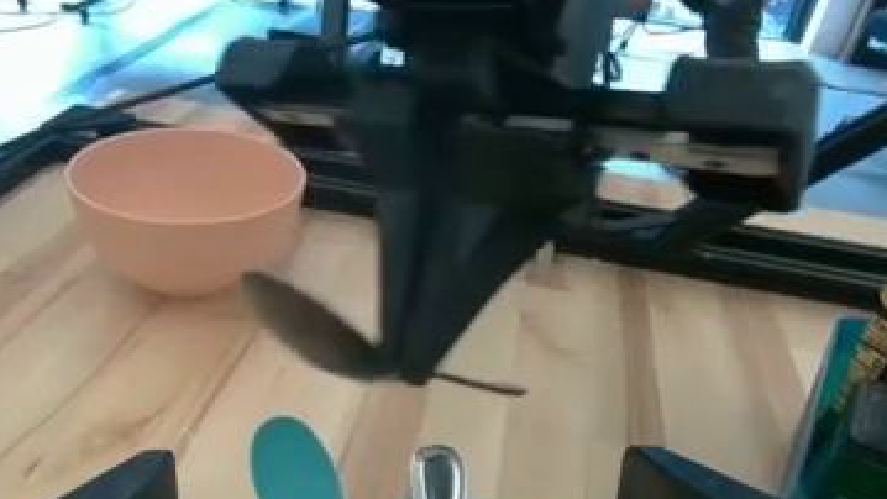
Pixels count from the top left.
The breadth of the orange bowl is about 5.1 inches.
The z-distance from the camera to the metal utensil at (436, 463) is 12.3 inches.
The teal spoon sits 12.1 inches from the camera.
